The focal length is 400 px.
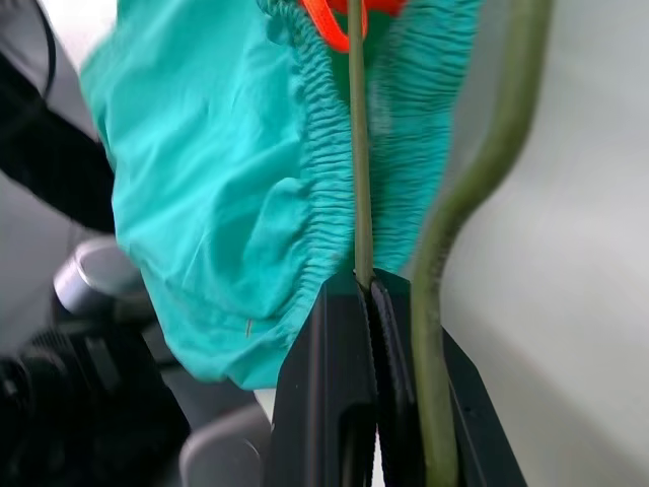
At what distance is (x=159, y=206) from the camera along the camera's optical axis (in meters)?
0.166

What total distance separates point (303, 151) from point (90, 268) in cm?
34.9

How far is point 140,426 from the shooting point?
30.8cm

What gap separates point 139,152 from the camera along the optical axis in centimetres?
18.9

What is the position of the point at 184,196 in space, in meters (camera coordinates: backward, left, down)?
(-0.156, 0.053, -0.019)

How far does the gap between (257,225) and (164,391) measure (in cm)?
27.3

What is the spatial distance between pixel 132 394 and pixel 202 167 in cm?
24.1

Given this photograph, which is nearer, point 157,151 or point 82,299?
point 157,151

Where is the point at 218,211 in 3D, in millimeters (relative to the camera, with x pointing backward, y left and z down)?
(-135, 35, -11)

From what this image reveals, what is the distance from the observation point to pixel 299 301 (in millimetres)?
113

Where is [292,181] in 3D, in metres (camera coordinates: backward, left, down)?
(-0.123, 0.009, -0.019)

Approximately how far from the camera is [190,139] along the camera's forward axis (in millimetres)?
169

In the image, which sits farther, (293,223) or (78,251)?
(78,251)

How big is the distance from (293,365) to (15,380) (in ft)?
0.983

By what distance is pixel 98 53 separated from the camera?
0.757 ft

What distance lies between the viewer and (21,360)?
28.7cm

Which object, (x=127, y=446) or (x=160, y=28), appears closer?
(x=160, y=28)

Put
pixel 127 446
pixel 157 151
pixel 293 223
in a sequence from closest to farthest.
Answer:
pixel 293 223
pixel 157 151
pixel 127 446

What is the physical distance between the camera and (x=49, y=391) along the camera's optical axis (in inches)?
10.93

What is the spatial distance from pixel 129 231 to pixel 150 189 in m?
0.022

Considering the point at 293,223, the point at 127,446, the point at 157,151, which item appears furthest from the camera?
the point at 127,446

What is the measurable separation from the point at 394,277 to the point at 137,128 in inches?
6.70

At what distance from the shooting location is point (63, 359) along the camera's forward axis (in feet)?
0.980
